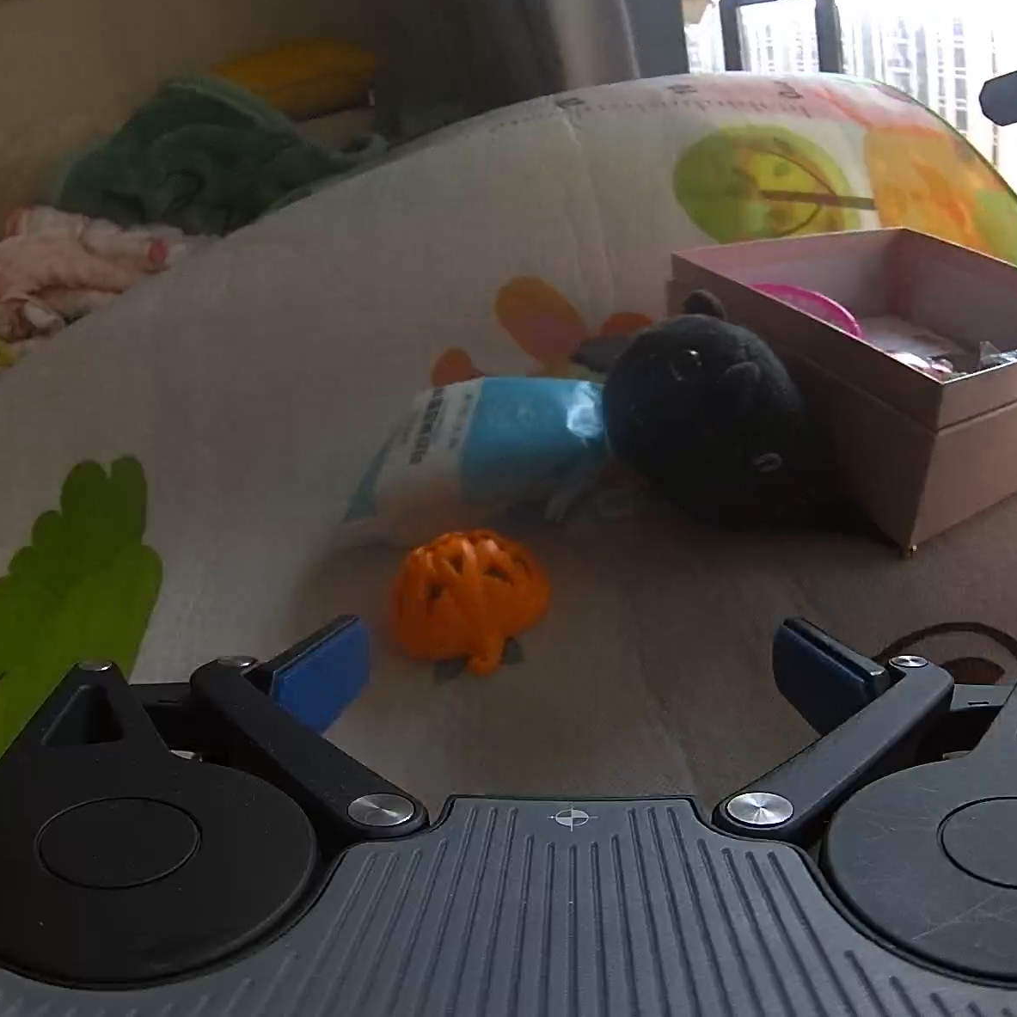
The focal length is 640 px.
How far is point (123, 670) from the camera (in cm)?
21.7
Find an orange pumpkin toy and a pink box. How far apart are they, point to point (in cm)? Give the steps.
Orange pumpkin toy: pixel (464, 591), depth ≈ 20.9 cm
Pink box: pixel (928, 452), depth ≈ 19.8 cm
Offset in the image plane ≈ 16.5 cm
Depth offset = 20.9 - 19.8 = 1.1 cm
Distance = sqrt(offset in the image plane^2 + depth offset^2) = sqrt(16.5^2 + 1.1^2) = 16.5 cm
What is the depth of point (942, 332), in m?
0.38
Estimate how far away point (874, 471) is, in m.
0.23
